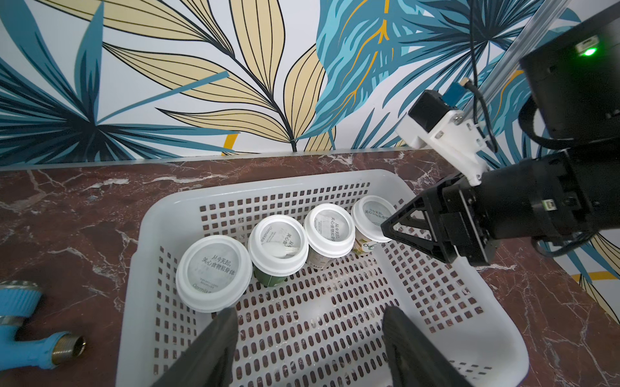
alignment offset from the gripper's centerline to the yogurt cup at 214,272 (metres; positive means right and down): (-0.10, +0.08)
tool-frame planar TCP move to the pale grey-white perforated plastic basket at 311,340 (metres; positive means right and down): (+0.00, +0.19)
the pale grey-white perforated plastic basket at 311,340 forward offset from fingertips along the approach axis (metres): 0.10
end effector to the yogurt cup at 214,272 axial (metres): 0.10
